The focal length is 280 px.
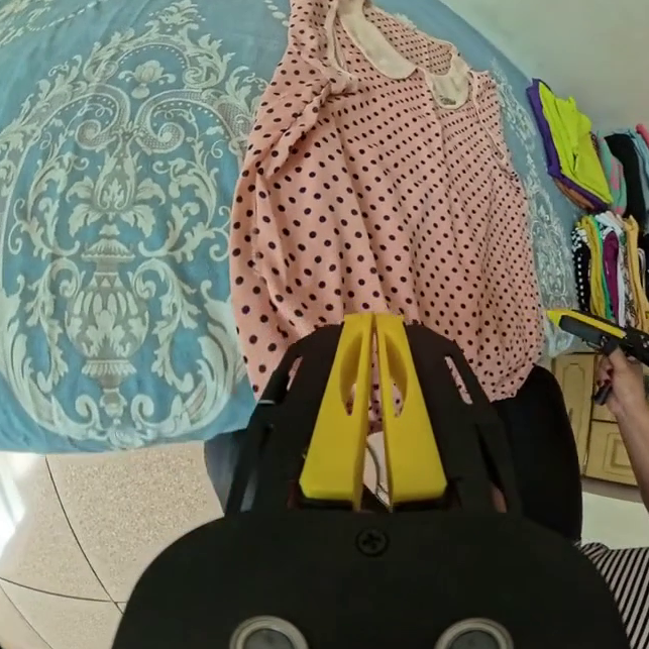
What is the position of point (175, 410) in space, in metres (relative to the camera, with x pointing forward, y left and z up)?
(0.221, 0.130, -0.071)

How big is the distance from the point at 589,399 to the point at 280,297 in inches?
73.88

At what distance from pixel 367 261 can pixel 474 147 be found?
384mm

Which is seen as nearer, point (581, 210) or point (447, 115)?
point (447, 115)

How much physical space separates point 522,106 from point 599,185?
410 mm

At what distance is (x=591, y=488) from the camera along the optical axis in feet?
3.360

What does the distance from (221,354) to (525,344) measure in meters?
0.498

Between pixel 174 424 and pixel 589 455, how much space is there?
80.60 inches

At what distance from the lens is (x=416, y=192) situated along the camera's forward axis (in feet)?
1.119

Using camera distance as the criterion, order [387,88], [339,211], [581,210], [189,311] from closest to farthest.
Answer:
1. [189,311]
2. [339,211]
3. [387,88]
4. [581,210]

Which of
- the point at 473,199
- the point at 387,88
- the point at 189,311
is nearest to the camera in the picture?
the point at 189,311

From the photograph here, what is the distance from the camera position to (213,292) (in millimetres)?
246

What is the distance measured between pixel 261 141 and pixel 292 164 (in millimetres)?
41

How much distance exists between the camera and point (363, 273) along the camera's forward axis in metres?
0.298

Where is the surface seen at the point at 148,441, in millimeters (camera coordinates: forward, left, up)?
(221, 163, -103)

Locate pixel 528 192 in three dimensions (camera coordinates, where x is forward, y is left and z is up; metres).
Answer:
(0.526, -0.483, 0.330)

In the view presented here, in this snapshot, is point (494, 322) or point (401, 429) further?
point (494, 322)

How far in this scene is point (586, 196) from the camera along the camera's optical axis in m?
0.634

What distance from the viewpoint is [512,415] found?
1.547ft

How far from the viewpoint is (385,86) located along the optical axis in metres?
0.343

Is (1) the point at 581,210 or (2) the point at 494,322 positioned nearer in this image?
(2) the point at 494,322

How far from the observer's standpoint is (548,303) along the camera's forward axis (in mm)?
517

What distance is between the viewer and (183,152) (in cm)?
23.6
